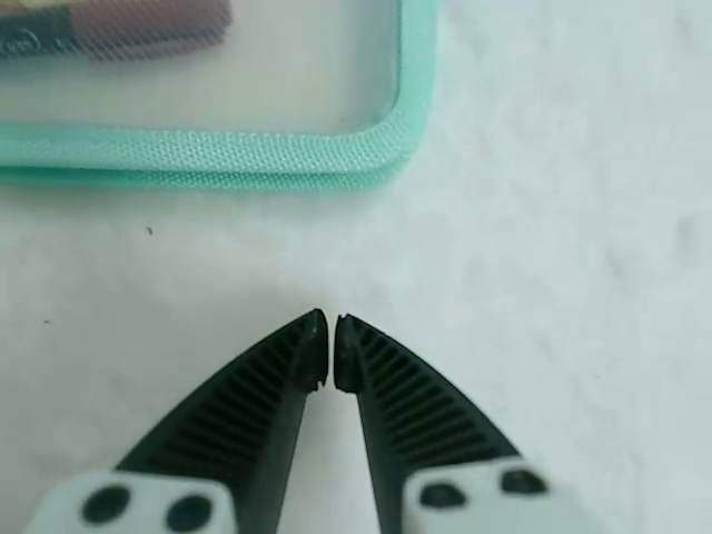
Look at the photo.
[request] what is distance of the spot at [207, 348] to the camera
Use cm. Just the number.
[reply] 16.1
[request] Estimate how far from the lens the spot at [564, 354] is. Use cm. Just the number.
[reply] 17.4
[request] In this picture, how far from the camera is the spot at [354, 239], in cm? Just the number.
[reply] 17.0
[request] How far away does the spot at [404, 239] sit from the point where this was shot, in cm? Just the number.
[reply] 17.2
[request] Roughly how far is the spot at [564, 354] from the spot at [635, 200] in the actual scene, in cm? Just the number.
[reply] 6.2
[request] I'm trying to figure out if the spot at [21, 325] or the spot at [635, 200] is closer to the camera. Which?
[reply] spot at [21, 325]
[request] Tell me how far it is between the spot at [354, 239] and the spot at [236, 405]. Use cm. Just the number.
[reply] 8.1
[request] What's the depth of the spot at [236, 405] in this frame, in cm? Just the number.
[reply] 10.2
